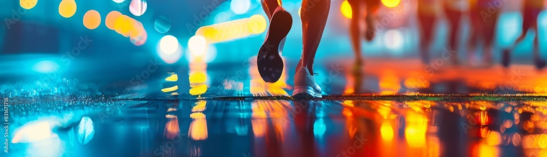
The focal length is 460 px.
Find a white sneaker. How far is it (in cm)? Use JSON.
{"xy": [306, 85], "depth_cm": 163.7}
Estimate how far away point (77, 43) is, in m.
1.863
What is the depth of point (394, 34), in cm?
193.1
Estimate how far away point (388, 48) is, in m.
1.928
